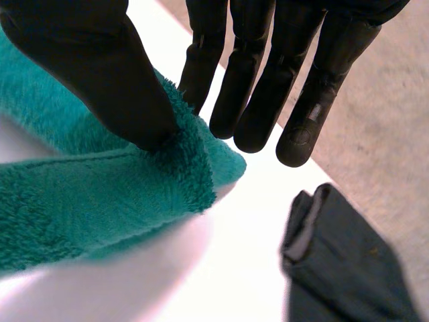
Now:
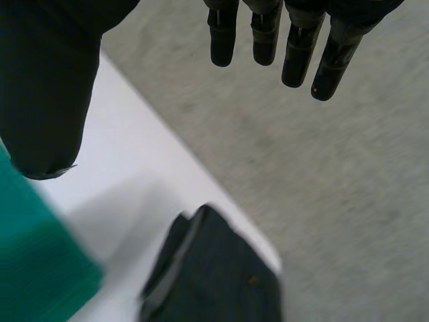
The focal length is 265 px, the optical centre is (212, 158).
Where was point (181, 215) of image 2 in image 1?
[303, 191]
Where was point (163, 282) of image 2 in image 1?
[300, 239]
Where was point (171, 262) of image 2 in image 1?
[303, 226]
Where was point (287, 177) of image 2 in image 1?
[400, 162]
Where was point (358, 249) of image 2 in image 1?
out of view
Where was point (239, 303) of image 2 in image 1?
[364, 265]
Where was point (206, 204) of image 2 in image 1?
[325, 183]
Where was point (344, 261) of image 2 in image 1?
out of view
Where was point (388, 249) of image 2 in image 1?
out of view
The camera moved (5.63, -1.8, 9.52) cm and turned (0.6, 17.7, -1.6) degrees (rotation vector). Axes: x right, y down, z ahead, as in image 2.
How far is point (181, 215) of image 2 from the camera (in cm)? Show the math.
Match in image 1: (303, 191)
Lens distortion: small
Without the rotation = (303, 191) rotated by (-0.6, -17.7, 1.6) degrees = (217, 193)
Disparity in x = 217 - 181 = 36 px
Pixels from centre = 217 - 212 = 5 px
Depth = (focal length * move right - pixels from centre * move ahead) / disparity = (265 * 5.63 - 5 * 9.52) / 36 = (1491.95 - 47.6) / 36 = 1444.35 / 36 = 40.1 cm
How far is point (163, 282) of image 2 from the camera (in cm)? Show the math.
Match in image 1: (300, 239)
Lens distortion: small
Without the rotation = (300, 239) rotated by (-0.6, -17.7, 1.6) degrees = (213, 239)
Disparity in x = 213 - 163 = 50 px
Pixels from centre = 213 - 212 = 1 px
Depth = (focal length * move right - pixels from centre * move ahead) / disparity = (265 * 5.63 - 1 * 9.52) / 50 = (1491.95 - 9.52) / 50 = 1482.43 / 50 = 29.6 cm
